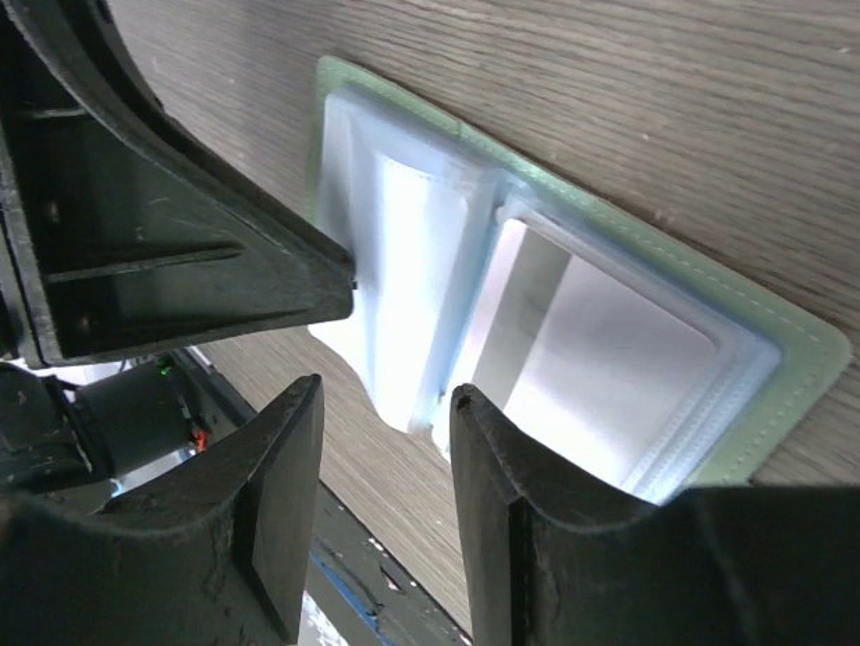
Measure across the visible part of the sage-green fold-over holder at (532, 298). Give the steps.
Actual size ≈ 14.9 cm
Edges: (310, 209), (763, 460)
Size in the image = √((763 - 310)² + (460 - 209)²) = 518 px
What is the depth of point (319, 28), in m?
0.19
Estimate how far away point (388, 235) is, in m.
0.17
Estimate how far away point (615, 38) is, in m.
0.12
